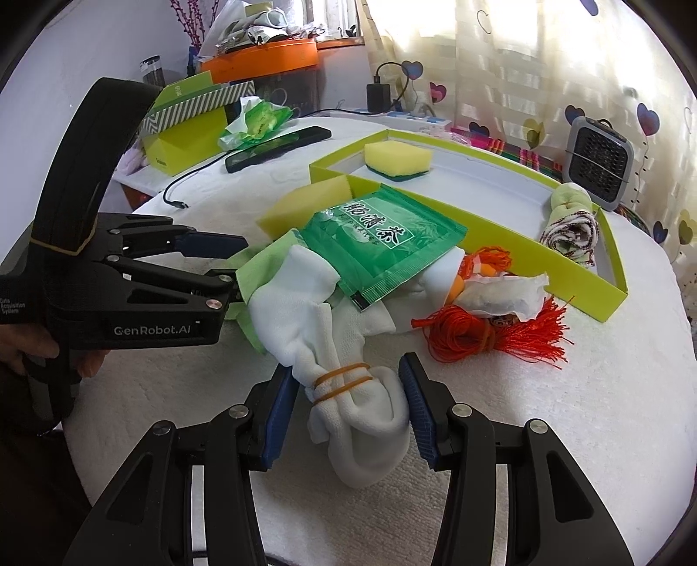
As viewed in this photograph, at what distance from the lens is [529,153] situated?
392mm

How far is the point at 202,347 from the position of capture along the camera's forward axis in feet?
0.472

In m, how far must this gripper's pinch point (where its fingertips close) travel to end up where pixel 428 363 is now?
0.042

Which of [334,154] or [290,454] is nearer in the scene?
[290,454]

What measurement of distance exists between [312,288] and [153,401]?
120mm

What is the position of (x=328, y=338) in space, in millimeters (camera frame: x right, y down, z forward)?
(-7, 18, 105)

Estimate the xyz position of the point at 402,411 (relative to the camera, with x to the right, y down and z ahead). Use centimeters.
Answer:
(2.1, 4.5, 9.2)

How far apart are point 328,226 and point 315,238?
0.033ft

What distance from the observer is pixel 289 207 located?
17.8 cm

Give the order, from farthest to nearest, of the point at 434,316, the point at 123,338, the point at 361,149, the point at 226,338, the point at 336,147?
the point at 336,147 → the point at 361,149 → the point at 226,338 → the point at 434,316 → the point at 123,338

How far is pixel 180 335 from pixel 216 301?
0.022 meters

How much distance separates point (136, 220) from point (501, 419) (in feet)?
0.828

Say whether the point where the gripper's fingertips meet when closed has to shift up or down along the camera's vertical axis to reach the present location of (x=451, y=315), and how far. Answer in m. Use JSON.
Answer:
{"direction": "up", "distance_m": 0.025}

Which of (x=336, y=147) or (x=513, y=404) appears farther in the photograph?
(x=336, y=147)

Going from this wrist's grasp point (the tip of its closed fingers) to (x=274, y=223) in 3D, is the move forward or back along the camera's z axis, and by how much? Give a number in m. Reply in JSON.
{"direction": "forward", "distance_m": 0.053}

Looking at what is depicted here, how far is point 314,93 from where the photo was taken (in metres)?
0.568

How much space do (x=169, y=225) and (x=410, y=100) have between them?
55.0 cm

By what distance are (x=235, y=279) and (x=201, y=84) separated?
0.484 meters

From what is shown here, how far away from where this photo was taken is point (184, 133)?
350mm

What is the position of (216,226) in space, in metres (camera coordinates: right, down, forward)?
(-0.125, -0.064, 0.231)

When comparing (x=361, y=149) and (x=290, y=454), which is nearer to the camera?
(x=290, y=454)

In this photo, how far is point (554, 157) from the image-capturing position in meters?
0.367

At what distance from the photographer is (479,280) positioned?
0.507 ft

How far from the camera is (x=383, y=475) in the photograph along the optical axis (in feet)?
0.300

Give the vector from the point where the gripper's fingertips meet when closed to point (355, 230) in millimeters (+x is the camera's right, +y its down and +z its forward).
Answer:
(4, -69, 8)

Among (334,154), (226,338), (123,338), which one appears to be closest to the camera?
(123,338)

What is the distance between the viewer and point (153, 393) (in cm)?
12.2
